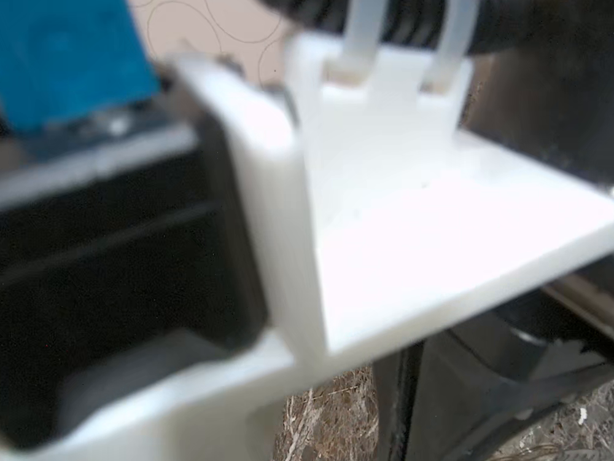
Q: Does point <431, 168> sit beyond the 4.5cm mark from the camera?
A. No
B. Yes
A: B
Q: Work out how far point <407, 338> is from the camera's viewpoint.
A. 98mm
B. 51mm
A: B
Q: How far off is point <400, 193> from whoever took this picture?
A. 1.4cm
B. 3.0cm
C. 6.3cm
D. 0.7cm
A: C
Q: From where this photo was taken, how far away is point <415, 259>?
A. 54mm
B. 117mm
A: A
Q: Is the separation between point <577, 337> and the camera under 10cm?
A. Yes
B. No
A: A
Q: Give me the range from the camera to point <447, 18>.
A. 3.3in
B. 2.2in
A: B
